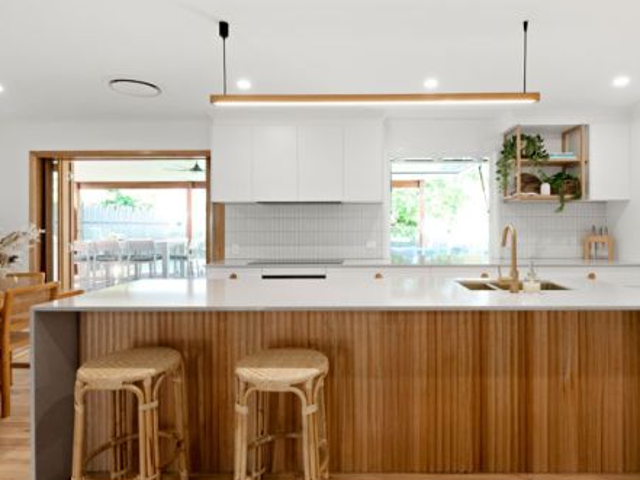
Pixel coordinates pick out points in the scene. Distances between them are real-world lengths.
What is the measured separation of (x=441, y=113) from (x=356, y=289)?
2.82m

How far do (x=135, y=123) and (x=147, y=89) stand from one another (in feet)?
4.55

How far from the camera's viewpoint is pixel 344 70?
3.41 m

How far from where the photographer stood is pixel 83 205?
7916 millimetres

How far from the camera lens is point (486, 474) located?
2.34 meters

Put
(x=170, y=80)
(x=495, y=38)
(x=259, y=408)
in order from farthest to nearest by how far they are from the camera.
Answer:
(x=170, y=80), (x=495, y=38), (x=259, y=408)

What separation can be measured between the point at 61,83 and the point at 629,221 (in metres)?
4.96

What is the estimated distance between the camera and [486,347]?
2325 mm

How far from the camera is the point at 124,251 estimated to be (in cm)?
763

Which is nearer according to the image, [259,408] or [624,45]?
[259,408]

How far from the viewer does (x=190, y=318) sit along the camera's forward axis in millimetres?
2455

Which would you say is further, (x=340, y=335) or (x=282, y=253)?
(x=282, y=253)

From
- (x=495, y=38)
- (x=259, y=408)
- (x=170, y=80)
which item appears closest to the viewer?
(x=259, y=408)

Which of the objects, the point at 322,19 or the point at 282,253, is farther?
the point at 282,253

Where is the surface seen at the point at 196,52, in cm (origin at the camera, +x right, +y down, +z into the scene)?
(-77, -118, 317)

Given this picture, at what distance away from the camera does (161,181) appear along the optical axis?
7.75m

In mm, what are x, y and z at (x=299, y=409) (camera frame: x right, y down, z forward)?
(-94, 823, 2430)

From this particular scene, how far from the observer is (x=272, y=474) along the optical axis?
244 cm

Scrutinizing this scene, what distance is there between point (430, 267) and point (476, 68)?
1.75 m

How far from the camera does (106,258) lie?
760 cm

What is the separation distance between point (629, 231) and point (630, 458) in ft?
9.02

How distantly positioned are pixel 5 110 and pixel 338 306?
4.36 m

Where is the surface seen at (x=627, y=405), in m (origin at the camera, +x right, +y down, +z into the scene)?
(1.48, 0.80, 2.28)
